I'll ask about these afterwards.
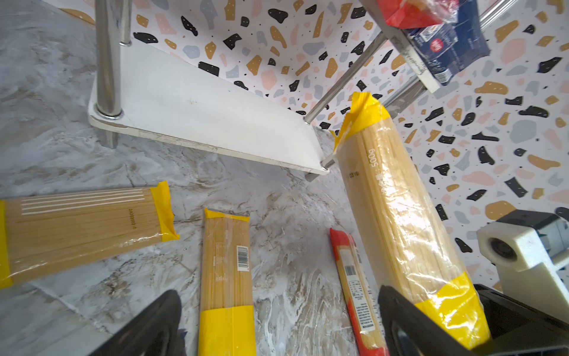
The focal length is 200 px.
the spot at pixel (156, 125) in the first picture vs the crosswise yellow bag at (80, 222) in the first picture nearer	the crosswise yellow bag at (80, 222) in the first picture
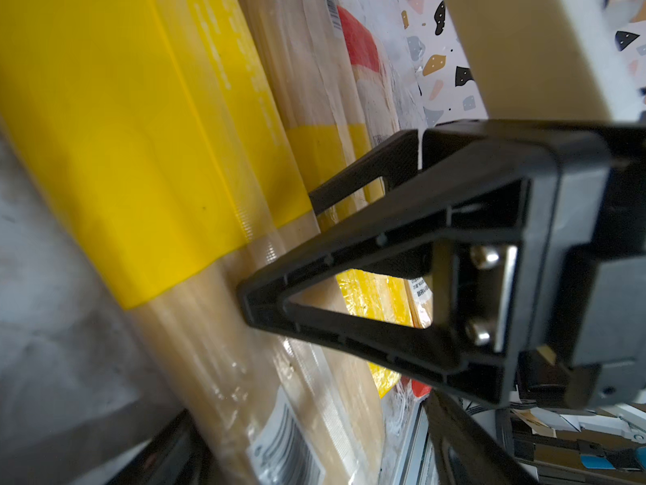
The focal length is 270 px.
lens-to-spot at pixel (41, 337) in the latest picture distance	6.6 centimeters
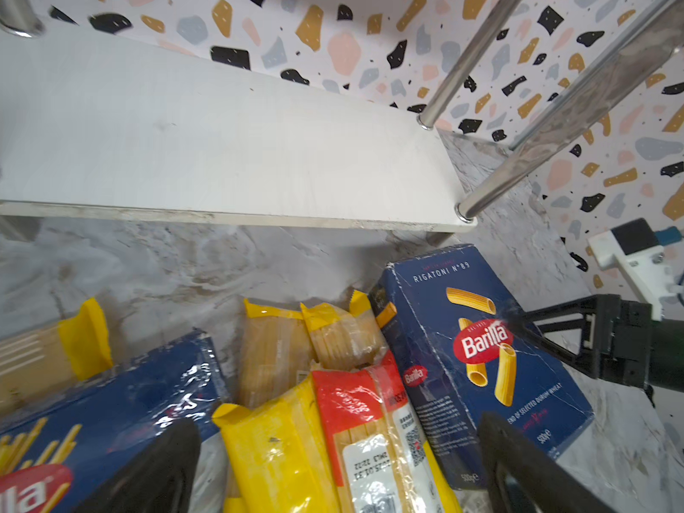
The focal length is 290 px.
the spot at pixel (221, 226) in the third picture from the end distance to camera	33.6 centimeters
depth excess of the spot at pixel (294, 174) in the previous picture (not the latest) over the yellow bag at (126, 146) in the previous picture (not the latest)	4.4 centimeters
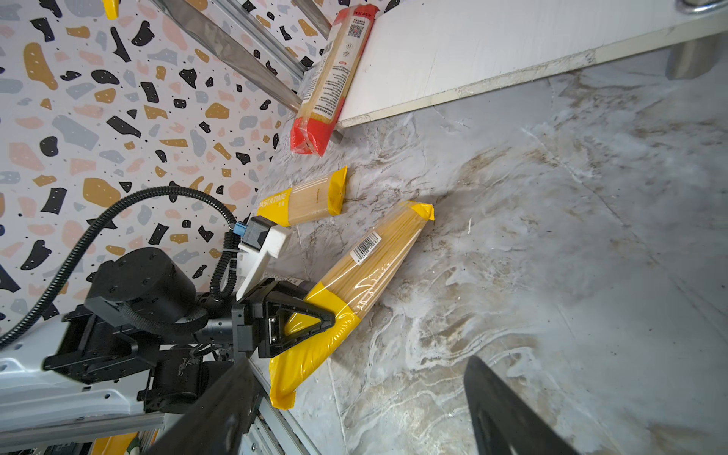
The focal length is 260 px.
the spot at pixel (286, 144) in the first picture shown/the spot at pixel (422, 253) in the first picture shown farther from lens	the spot at pixel (286, 144) in the first picture shown
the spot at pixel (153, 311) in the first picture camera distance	7.6 centimeters
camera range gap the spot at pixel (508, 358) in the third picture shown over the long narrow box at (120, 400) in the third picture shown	9.8 centimeters
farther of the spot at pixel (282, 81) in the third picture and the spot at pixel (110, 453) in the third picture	the spot at pixel (282, 81) in the third picture
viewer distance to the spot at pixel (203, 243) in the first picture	32.9 centimeters
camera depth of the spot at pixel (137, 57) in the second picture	7.5 centimeters
